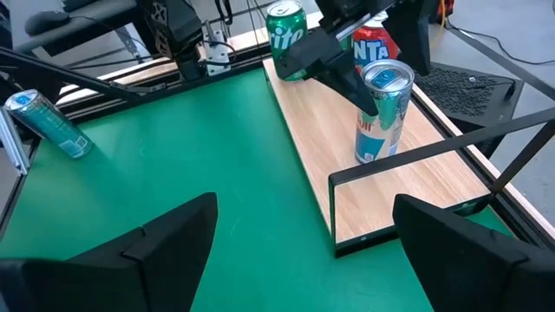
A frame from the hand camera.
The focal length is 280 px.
In this image, which is closer: the silver-and-blue can located at (29, 107) or the red can located at (375, 47)? Reply in plain English.

Of the silver-and-blue can located at (29, 107) and the red can located at (375, 47), the shallower in depth is the red can.

Width of the silver-and-blue can located at (29, 107) please. Reply in plain English.

To fit around the silver-and-blue can located at (29, 107), the fingers should spread 5.3 centimeters.

